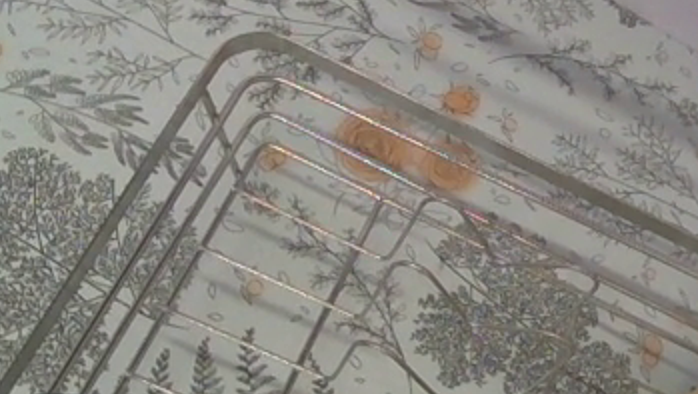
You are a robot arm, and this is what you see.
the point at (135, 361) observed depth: 41 centimeters.
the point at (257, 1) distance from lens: 47 centimeters.
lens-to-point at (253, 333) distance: 42 centimeters.
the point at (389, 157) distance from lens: 45 centimeters.
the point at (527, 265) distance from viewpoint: 44 centimeters.
